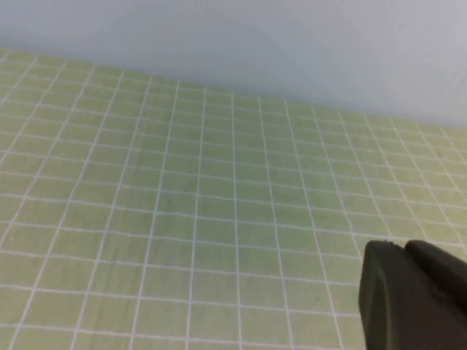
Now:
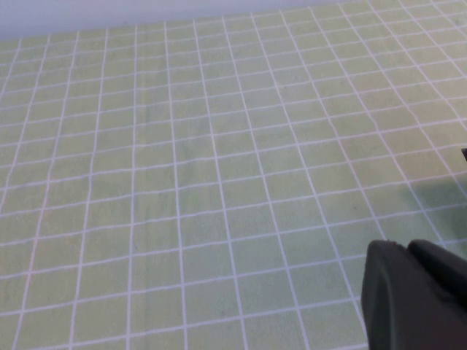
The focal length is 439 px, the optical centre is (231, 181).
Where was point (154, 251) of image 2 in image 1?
[112, 293]
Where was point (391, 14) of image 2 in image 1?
[382, 132]
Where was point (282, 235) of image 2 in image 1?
[242, 309]
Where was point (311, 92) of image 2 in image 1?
[298, 181]
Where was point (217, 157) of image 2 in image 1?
[196, 217]
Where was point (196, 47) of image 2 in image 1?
[202, 110]
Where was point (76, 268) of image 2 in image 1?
[29, 291]
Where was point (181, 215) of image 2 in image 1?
[148, 264]
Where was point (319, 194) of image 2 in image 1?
[286, 277]
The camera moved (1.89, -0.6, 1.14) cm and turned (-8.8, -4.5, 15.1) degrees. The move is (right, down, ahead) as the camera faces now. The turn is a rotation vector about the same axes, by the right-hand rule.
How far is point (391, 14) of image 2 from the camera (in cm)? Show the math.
In image 1: (382, 132)
Lens distortion: small
Corrected for the turn = (382, 132) rotated by (8.8, 4.5, -15.1) degrees = (399, 15)
Parallax in x = 399 − 391 = 8 px, too small to triangulate
Estimated depth ≈ 69.0 cm
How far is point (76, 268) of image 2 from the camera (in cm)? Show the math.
In image 1: (29, 291)
Lens distortion: small
Corrected for the turn = (29, 291) rotated by (8.8, 4.5, -15.1) degrees = (99, 261)
Parallax in x = 99 − 76 = 23 px
Pixels from centre = 99 − 231 = -132 px
Depth = (focal length × move right − pixels from centre × move ahead) / parallax = (439 × 1.89 − (-132) × 1.14) / 23 = (829.71 − (-150.48)) / 23 = 980.19 / 23 = 42.6 cm
